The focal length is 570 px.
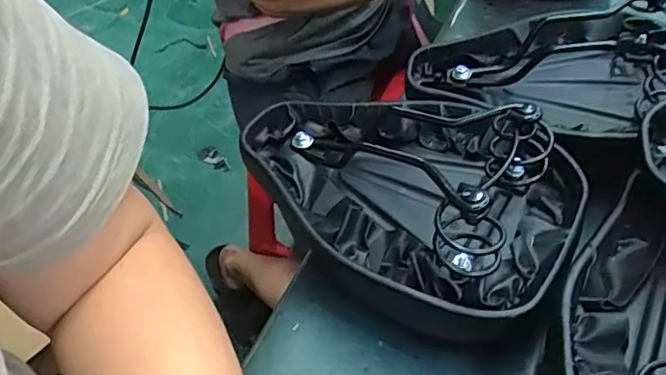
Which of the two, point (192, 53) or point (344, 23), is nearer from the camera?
point (344, 23)

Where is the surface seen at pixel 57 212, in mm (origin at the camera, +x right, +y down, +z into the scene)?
(-127, 11, 262)

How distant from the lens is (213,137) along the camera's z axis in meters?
1.661

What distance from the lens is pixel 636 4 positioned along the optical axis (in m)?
0.503

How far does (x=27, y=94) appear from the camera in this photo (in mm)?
238

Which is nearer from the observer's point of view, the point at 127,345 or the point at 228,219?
the point at 127,345

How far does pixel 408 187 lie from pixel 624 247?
0.156 metres

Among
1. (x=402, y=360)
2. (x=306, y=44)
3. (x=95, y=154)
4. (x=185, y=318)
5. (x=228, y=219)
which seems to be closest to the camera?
(x=95, y=154)

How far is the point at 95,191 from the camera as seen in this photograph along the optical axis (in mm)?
286

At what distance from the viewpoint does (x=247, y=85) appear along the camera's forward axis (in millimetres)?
866

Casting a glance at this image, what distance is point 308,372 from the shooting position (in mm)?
392

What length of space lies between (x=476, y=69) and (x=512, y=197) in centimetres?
15.6

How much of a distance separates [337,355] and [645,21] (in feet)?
1.327

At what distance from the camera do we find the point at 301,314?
1.383 ft

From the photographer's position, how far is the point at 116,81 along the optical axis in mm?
314

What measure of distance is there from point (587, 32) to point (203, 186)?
4.233 ft

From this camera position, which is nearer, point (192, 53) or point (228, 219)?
point (228, 219)

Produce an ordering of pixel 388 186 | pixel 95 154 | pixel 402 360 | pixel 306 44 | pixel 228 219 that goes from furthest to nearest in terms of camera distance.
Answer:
pixel 228 219 → pixel 306 44 → pixel 388 186 → pixel 402 360 → pixel 95 154

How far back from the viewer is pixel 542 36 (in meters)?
0.517

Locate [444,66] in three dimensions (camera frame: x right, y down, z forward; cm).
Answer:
(10.9, -11.7, 55.3)

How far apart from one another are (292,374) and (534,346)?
166 millimetres

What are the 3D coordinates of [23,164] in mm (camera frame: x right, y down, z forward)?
(-129, -9, 237)
